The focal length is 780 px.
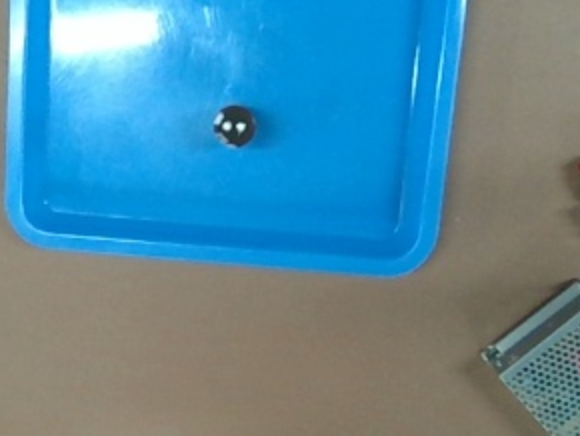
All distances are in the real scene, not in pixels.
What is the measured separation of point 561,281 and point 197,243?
29.4 centimetres

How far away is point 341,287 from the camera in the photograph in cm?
63.8

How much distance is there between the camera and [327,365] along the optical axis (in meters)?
0.648

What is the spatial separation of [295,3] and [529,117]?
20.2cm

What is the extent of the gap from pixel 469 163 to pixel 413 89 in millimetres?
74

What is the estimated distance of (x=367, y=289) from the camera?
0.639m

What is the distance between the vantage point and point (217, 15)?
0.596 m

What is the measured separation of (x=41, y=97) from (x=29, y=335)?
0.652 feet

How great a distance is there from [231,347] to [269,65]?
23.1cm

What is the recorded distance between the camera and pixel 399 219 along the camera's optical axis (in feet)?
2.062

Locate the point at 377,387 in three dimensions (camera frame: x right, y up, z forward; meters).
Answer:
(0.071, -0.141, 0.654)

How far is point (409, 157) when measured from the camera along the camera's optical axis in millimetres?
617

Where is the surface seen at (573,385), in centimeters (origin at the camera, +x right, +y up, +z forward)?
(21.6, -12.9, 61.9)

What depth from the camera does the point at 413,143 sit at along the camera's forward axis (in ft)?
2.007

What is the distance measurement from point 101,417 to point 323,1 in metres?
0.386

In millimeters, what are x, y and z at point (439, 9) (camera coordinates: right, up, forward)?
(108, 154, 586)

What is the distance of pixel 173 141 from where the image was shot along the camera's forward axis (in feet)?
2.001

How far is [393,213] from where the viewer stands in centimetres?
62.9

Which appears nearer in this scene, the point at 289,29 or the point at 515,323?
the point at 289,29

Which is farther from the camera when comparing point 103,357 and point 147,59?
point 103,357

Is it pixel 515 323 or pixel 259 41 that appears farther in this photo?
pixel 515 323
